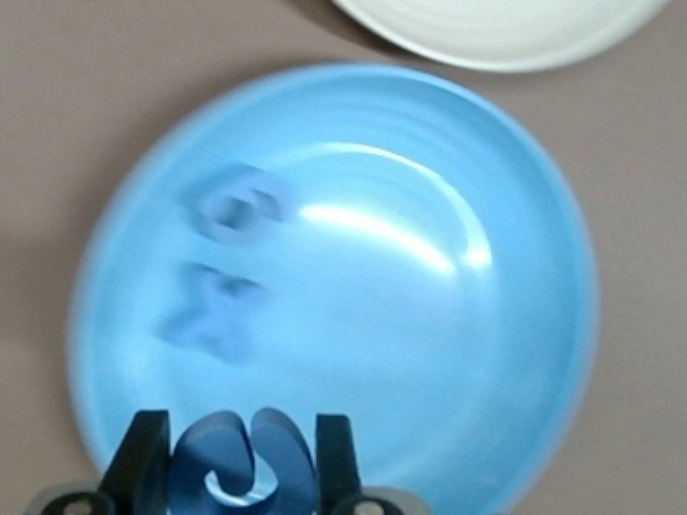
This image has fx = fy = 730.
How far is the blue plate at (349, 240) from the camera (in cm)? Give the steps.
Physical size ≈ 19.8 cm
Edges: (94, 237), (594, 334)
Size in the image = √((594 − 94)² + (334 − 237)²) = 509 px
Depth = focal length × physical size / size in the image = 730 × 19.8 / 509 = 28.4 cm
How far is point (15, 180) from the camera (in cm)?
25.1
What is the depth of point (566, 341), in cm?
29.4
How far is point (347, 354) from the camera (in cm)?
28.7
